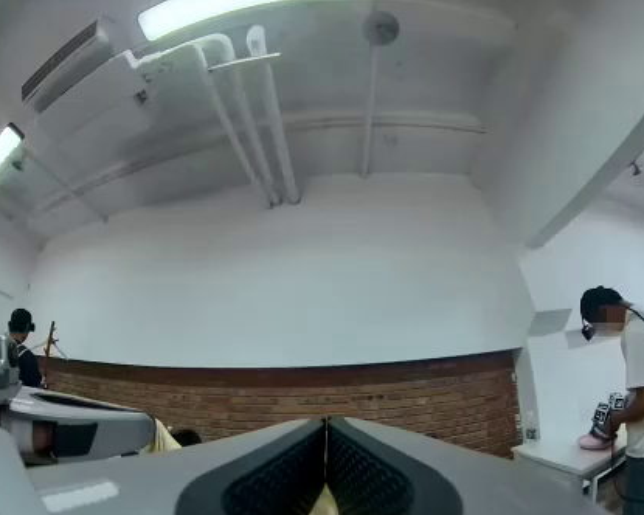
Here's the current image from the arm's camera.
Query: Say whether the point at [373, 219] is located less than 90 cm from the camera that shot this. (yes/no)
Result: no
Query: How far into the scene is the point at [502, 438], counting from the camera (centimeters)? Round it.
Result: Looks like 107 cm.
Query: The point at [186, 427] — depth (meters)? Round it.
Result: Depth: 1.32 m.
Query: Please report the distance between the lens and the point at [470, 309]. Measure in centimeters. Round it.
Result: It's about 146 cm away.
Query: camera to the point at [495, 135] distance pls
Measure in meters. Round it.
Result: Approximately 1.64 m.
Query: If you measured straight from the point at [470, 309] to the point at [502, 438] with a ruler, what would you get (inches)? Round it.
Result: Best guess: 39 in.
